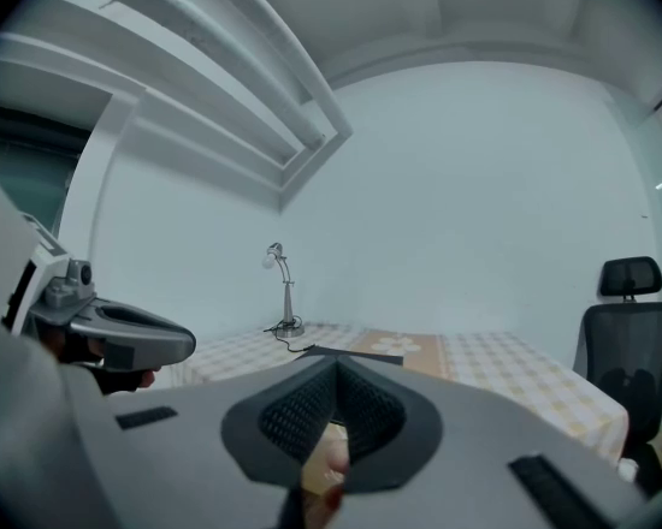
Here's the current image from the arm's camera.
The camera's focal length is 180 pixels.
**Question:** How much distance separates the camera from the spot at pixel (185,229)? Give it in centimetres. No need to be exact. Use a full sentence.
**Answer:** Seen from the camera, the spot at pixel (185,229) lies at a depth of 65cm.

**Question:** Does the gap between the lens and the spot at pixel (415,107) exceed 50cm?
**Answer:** Yes

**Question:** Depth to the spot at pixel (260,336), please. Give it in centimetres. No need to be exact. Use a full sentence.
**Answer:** In camera coordinates, the spot at pixel (260,336) has a depth of 77cm.

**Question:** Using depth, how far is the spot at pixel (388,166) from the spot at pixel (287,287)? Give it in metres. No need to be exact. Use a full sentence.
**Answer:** A straight line from the spot at pixel (388,166) to the spot at pixel (287,287) would be 0.80m long.

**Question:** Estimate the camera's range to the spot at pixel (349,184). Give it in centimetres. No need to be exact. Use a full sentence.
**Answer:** Measured from the camera, the spot at pixel (349,184) is 94cm away.

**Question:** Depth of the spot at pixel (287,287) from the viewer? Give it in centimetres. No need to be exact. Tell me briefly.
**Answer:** The depth of the spot at pixel (287,287) is 83cm.

